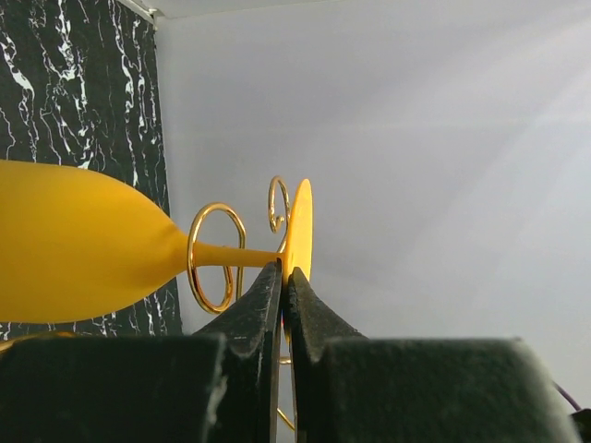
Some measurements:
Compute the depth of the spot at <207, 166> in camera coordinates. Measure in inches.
30.7

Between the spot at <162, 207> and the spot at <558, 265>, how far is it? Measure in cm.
77.2

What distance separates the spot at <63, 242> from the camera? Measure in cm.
14.8

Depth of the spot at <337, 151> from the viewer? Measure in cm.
72.3

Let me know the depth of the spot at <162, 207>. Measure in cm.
73.7

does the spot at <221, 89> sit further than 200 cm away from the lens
No.

